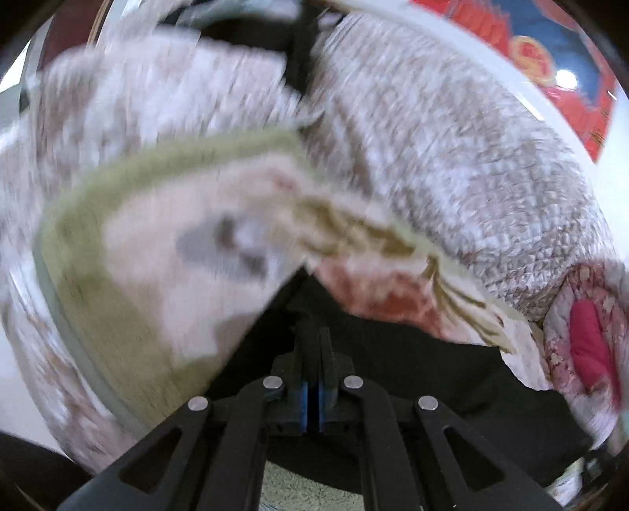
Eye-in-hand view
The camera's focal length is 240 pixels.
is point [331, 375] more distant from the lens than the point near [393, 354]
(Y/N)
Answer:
N
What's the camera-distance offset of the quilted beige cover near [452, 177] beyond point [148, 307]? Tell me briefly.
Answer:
Close to 31.5 cm.
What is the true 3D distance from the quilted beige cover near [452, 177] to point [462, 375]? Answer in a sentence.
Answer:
The distance is about 42.0 cm.
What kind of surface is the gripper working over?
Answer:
A pile of soft blankets and covers
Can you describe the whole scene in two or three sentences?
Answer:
A dark gripper reaches over a pile of soft fabrics, with a piece of black cloth at its jaws. Beneath it are a fleecy floral textile with a green border and a pale quilted cover. A pink patterned bundle sits at the right, and something red and blue is visible at the upper right.
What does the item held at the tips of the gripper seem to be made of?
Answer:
Soft black fabric
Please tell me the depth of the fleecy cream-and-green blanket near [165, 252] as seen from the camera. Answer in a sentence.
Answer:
It's roughly 15.7 cm from the lens.
